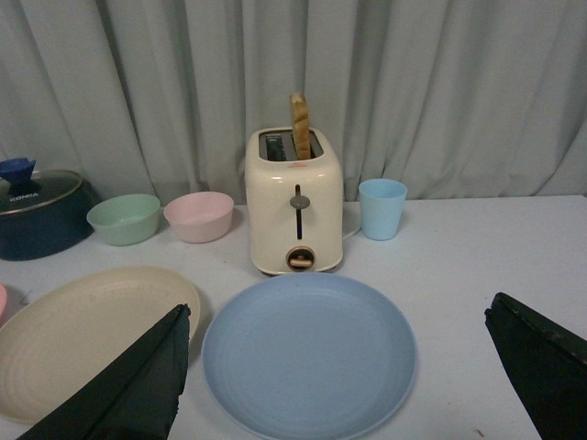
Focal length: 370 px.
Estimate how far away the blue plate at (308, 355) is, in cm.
38.4
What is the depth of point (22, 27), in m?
0.533
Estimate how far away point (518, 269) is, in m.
0.534
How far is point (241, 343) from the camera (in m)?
0.415
